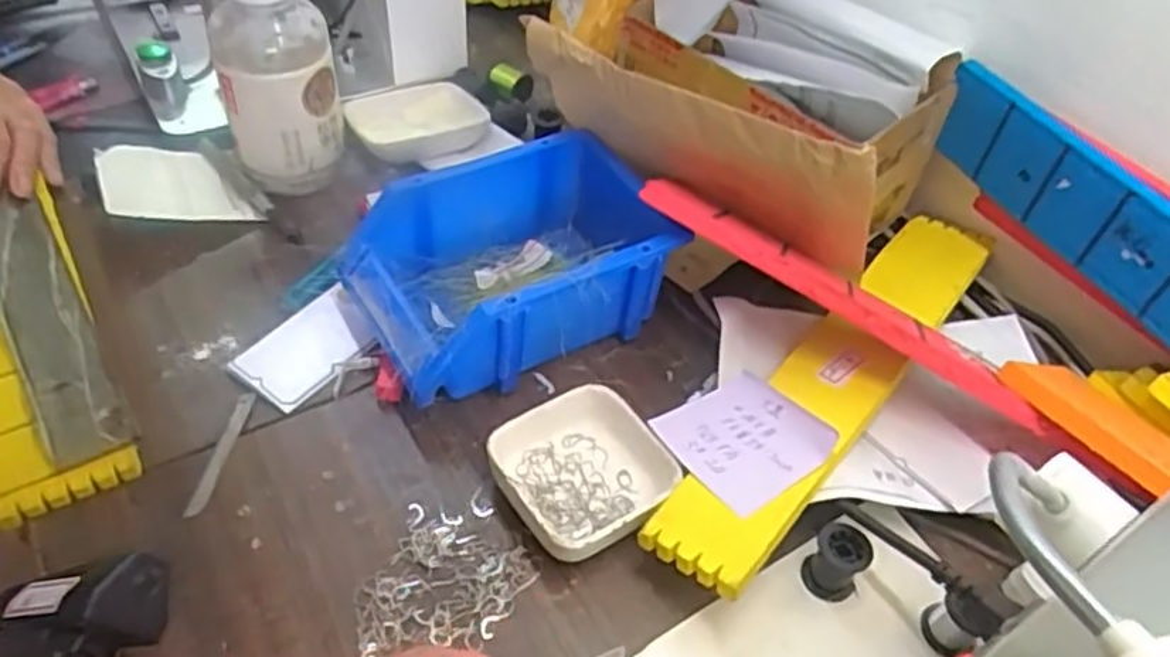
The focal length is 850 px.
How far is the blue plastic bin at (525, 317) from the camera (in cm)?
52.3
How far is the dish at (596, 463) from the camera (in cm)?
45.2
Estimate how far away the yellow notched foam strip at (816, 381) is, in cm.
50.1
